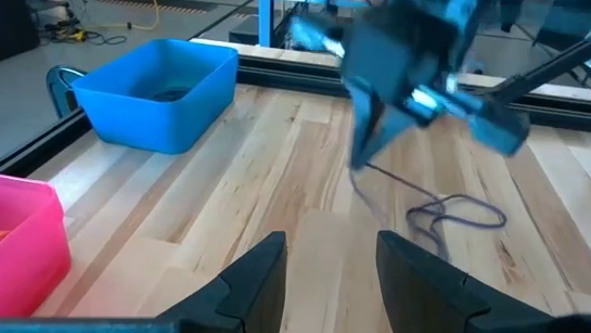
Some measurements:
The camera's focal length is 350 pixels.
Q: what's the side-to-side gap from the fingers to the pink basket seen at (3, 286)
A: left by 7.4 inches
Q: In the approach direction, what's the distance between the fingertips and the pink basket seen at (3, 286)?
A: roughly 3.0 inches
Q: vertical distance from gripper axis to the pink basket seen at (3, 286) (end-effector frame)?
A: down by 2.8 inches
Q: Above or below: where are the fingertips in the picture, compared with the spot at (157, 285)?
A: above
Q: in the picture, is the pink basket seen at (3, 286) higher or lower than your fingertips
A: lower
